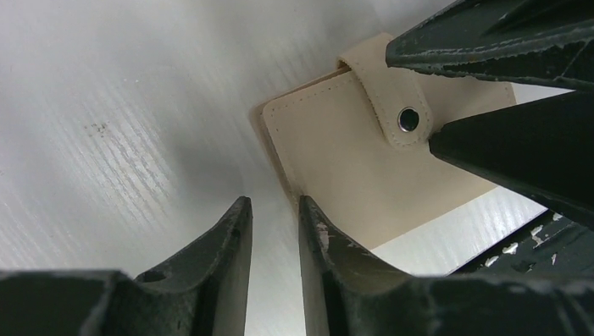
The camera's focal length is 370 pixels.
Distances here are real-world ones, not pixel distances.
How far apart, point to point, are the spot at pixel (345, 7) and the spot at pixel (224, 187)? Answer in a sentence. The distance separating the spot at pixel (345, 7) and the spot at pixel (224, 187) is roughly 9.0 cm.
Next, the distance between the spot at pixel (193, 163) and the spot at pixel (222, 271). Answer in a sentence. The straight-line distance between the spot at pixel (193, 163) and the spot at pixel (222, 271) is 7.8 cm.
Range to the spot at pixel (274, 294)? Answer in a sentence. Looking through the camera, the spot at pixel (274, 294) is about 16.6 cm away.
